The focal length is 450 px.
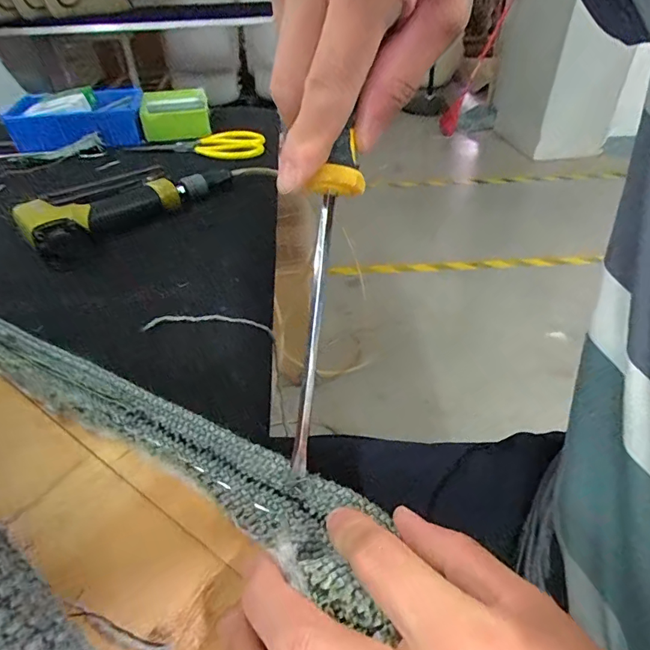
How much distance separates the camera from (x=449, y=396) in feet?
4.66

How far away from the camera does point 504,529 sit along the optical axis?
40.8cm

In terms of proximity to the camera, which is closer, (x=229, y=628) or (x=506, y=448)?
(x=229, y=628)

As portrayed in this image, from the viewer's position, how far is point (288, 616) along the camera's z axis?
0.513 feet

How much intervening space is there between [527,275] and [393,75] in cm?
171.1

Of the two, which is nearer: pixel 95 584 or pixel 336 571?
pixel 336 571

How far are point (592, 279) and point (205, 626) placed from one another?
1.80m

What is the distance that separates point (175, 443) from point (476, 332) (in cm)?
145.5

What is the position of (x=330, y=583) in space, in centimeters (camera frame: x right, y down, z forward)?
(0.2, 9.7, 16.9)

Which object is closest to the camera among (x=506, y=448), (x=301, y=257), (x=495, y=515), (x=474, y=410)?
(x=495, y=515)

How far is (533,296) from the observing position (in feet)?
5.43

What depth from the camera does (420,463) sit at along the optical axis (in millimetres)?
494

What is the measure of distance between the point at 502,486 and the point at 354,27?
417 mm

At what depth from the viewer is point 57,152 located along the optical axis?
0.69 meters

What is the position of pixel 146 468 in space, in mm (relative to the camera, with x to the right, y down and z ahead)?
(-94, 76, 240)

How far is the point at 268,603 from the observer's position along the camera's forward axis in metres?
0.16

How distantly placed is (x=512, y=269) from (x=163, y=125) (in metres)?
1.44

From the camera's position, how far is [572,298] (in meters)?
1.61

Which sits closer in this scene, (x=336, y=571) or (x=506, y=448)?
(x=336, y=571)

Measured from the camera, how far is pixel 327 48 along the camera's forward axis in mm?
175

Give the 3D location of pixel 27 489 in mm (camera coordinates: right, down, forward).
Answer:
(-152, 84, 231)

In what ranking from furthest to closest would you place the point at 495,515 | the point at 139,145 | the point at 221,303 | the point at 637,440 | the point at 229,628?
the point at 139,145, the point at 221,303, the point at 495,515, the point at 637,440, the point at 229,628

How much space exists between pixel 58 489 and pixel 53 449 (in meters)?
0.03
